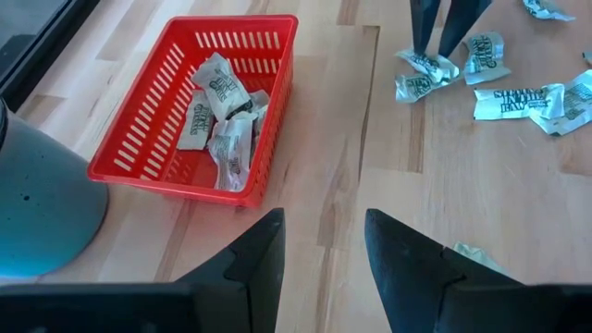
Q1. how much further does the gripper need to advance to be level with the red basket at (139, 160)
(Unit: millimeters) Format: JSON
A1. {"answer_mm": 115}

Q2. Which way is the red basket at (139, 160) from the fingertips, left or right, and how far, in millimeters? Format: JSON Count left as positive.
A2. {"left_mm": 130}

